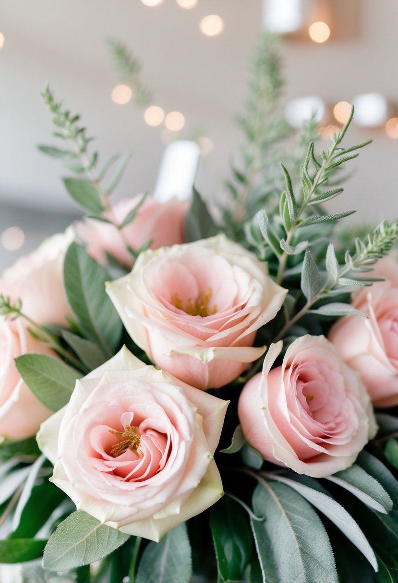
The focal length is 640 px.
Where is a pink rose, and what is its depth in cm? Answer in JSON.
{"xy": [137, 447], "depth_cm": 28.9}
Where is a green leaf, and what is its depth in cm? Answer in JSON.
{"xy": [90, 299], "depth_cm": 35.4}
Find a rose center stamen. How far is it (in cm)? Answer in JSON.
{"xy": [195, 304], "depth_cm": 33.0}
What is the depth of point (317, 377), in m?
0.311
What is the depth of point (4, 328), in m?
0.339
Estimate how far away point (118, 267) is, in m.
0.403
